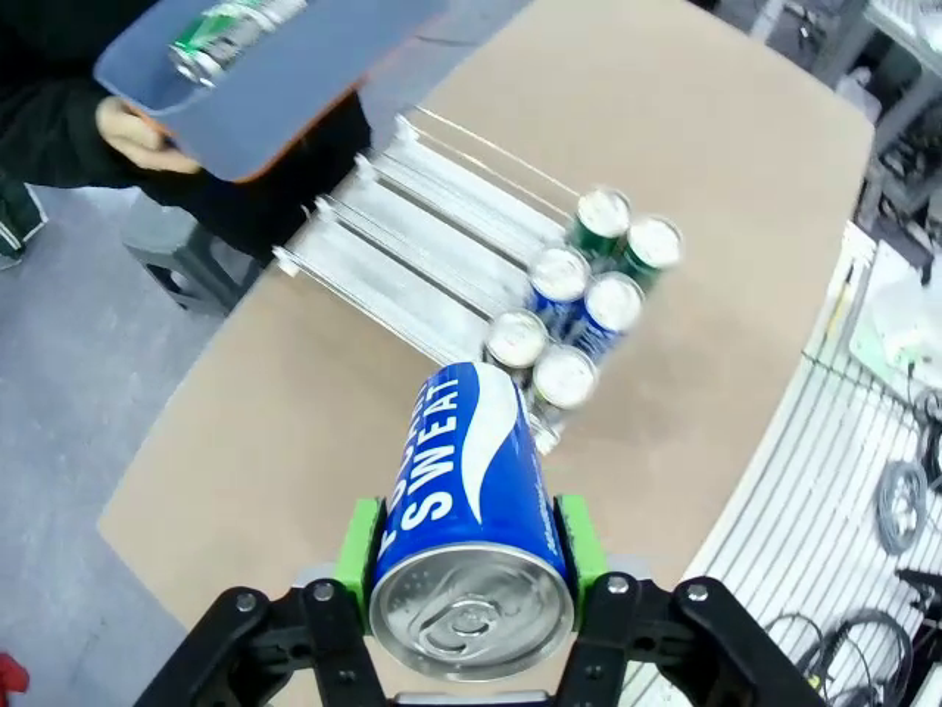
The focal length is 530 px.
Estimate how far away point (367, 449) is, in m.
0.554
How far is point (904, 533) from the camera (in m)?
0.609
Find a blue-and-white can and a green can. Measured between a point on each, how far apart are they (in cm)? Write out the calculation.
Blue-and-white can: at (473, 600), depth ≈ 11.1 cm
Green can: at (652, 251), depth ≈ 44.8 cm
Difference across the image ≈ 21.9 cm
Depth difference = 44.8 - 11.1 = 33.7 cm
Distance = √(difference across the image² + depth difference²) = √(21.9² + 33.7²) = 40.2 cm
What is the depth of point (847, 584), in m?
0.612
